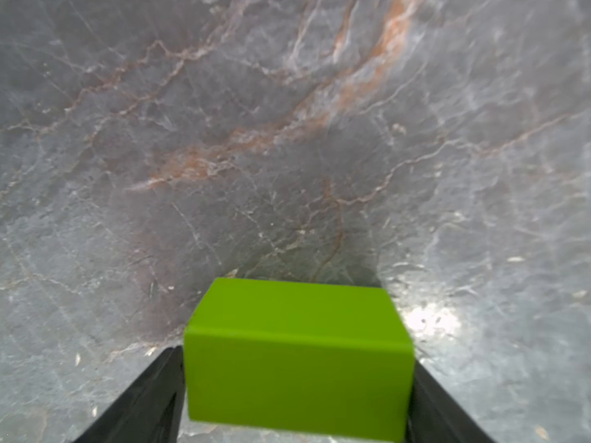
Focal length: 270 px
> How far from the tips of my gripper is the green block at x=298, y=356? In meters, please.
Roughly 0.025 meters.
